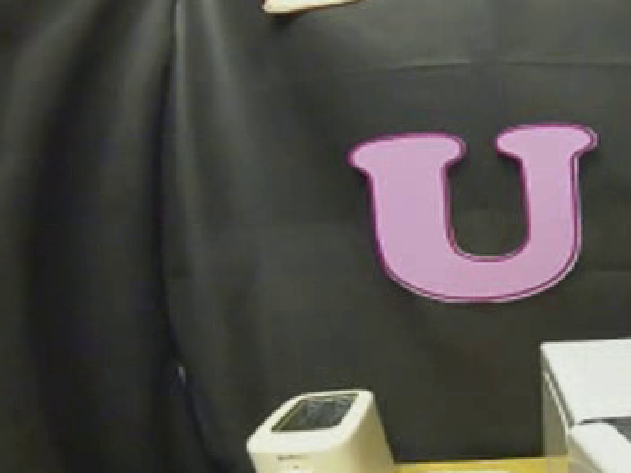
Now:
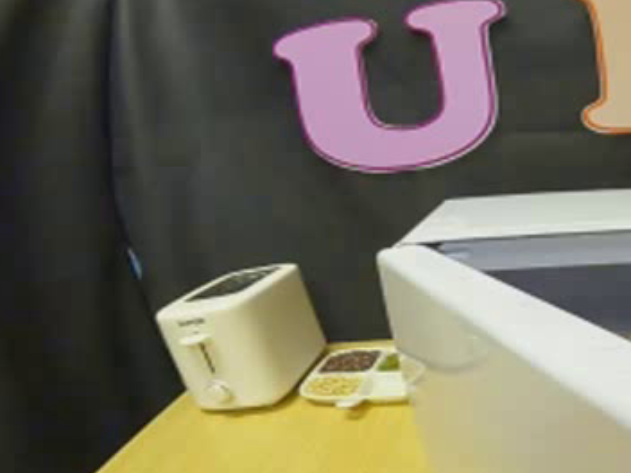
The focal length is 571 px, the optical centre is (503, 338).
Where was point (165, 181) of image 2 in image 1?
[225, 289]
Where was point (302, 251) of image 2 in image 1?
[369, 376]
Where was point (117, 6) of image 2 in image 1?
[173, 76]
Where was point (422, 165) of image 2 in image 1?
[500, 298]
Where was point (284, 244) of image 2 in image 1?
[346, 366]
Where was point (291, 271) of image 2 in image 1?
[368, 399]
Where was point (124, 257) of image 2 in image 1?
[173, 368]
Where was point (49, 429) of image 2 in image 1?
out of view
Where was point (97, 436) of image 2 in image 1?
out of view
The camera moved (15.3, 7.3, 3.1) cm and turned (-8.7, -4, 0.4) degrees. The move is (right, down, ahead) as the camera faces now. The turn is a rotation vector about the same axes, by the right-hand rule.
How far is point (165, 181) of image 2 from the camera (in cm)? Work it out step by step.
In image 1: (225, 289)
Lens distortion: too large to triangulate
Depth ≈ 69.7 cm
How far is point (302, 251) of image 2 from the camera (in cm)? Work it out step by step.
In image 1: (369, 376)
Lens distortion: too large to triangulate
Depth ≈ 76.5 cm
